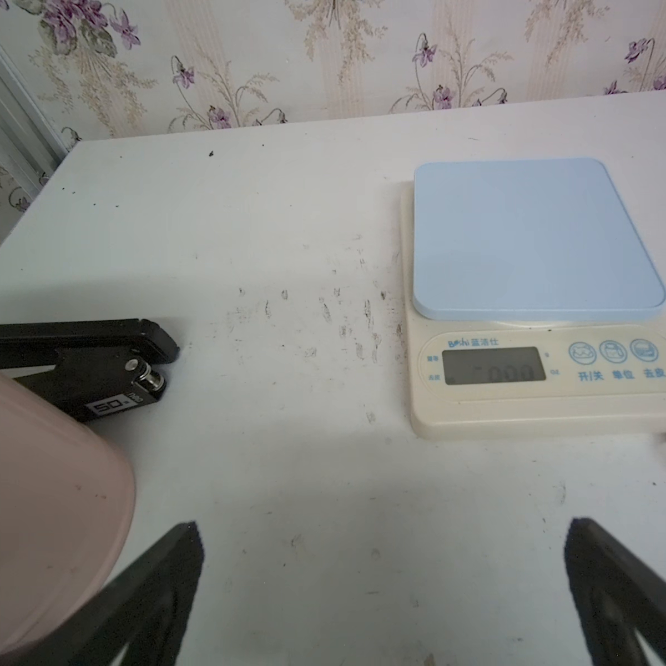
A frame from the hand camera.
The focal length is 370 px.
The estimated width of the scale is 12.4 centimeters.
